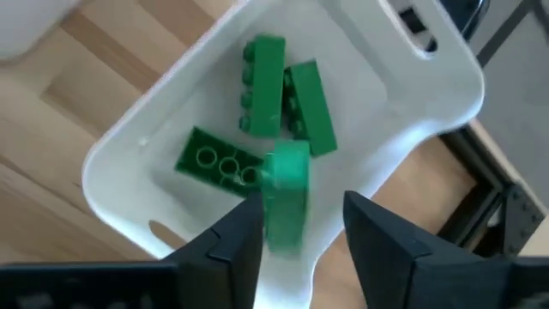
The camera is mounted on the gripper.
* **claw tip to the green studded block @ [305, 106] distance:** 9.6 centimetres
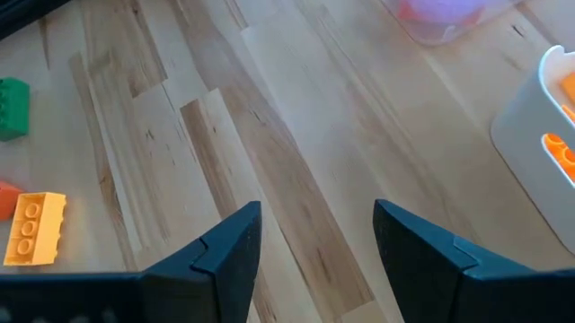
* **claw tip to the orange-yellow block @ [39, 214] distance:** 29.6 centimetres
